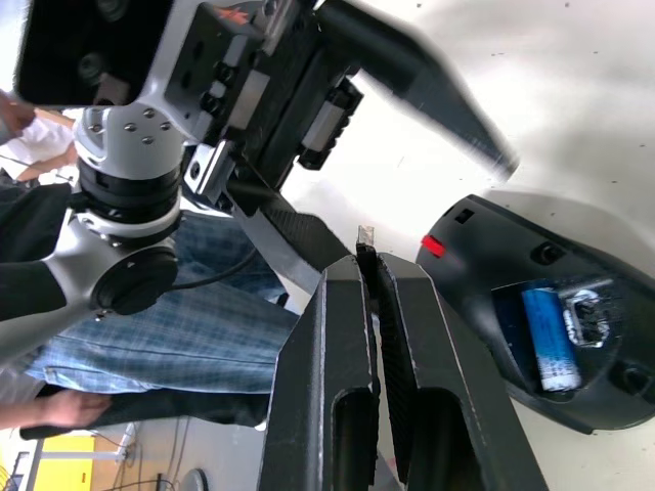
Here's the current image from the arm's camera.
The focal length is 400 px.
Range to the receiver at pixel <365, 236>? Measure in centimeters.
12.0 centimeters
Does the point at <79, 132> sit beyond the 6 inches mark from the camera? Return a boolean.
True
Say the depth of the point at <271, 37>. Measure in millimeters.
119 millimeters
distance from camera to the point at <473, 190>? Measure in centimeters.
20.5 centimeters
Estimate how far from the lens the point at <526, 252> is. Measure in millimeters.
148 millimeters
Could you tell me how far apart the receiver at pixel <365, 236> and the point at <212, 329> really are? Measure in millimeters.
674 millimeters
